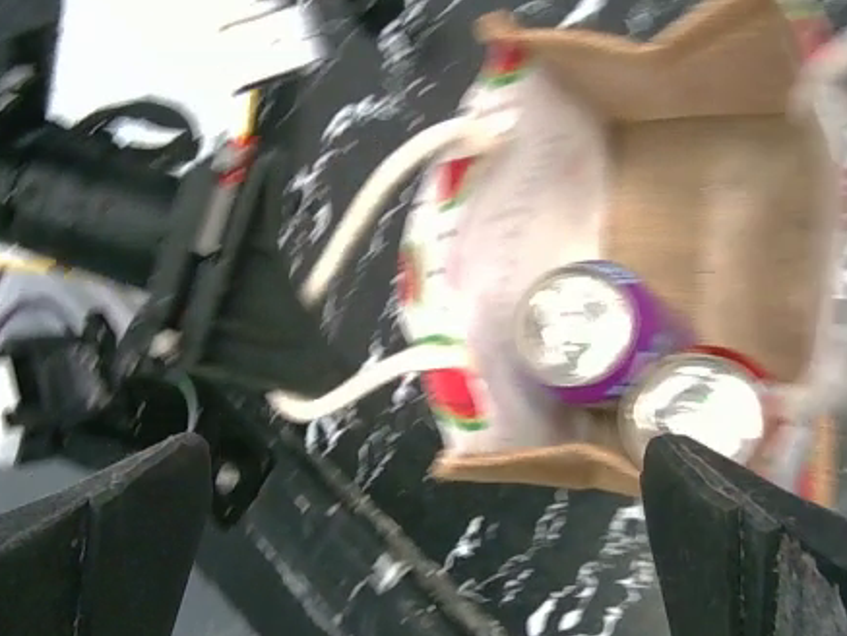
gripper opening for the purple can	6.3 cm
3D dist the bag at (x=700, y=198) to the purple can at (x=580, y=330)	14.6 cm
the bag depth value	42.3 cm
